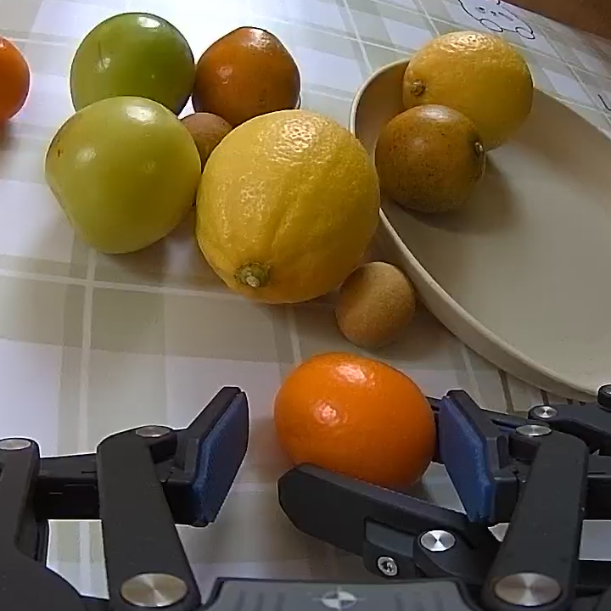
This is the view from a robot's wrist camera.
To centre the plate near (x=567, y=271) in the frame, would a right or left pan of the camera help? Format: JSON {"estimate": "right"}
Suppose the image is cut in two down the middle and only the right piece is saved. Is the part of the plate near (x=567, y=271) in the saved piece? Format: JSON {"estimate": "yes"}
